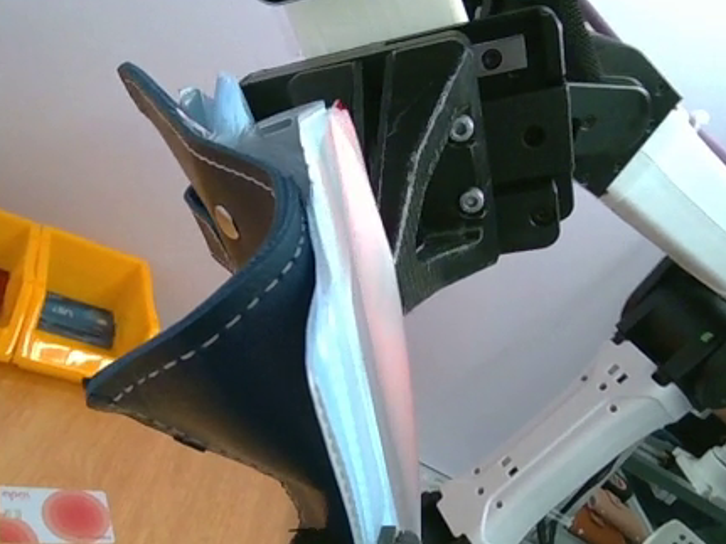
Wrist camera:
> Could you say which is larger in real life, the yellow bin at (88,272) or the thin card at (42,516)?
the yellow bin
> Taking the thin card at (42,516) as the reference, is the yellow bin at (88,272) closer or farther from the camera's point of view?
farther
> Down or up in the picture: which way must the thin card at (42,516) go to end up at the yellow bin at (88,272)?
up
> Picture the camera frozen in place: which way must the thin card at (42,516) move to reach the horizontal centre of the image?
right
